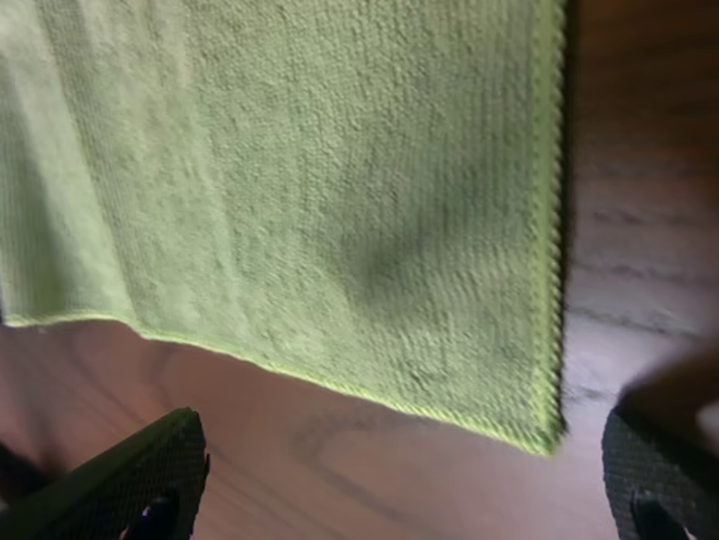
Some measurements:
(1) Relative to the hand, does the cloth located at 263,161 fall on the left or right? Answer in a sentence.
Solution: Measured against the claw, the cloth located at 263,161 lies left.
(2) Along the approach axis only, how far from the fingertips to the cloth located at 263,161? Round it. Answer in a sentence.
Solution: The remaining forward travel before the fingers are even with the cloth located at 263,161 is 6 cm.
